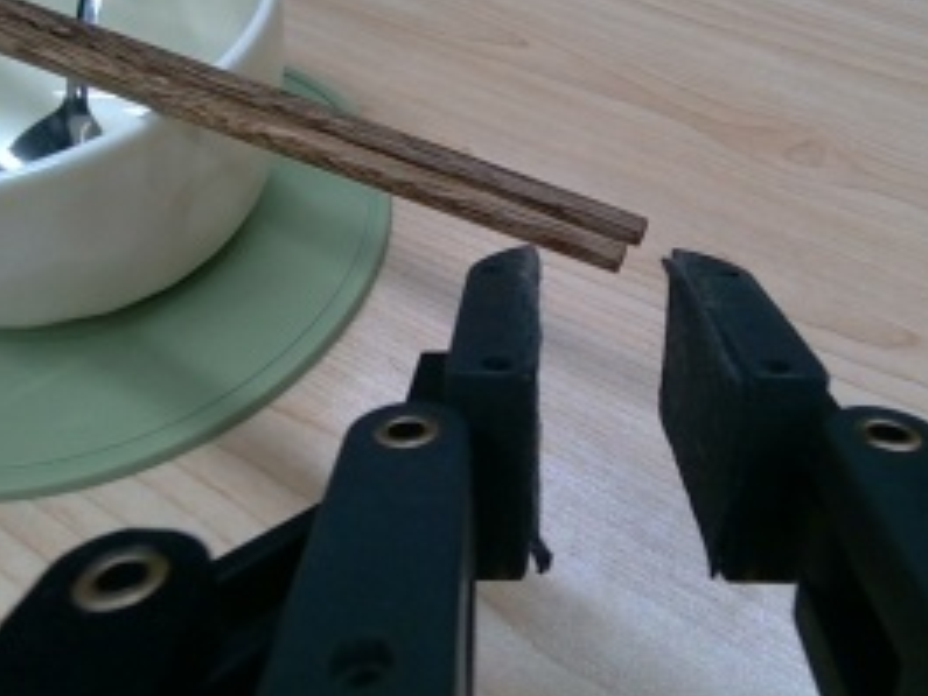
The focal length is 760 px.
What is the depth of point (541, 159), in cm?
23.4
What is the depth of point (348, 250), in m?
0.202
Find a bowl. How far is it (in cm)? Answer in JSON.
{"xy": [33, 246], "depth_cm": 13.6}
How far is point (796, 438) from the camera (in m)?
0.076
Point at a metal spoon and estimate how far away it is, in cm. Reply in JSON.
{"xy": [64, 127], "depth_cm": 18.5}
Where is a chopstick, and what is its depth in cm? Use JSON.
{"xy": [159, 78], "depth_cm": 13.3}
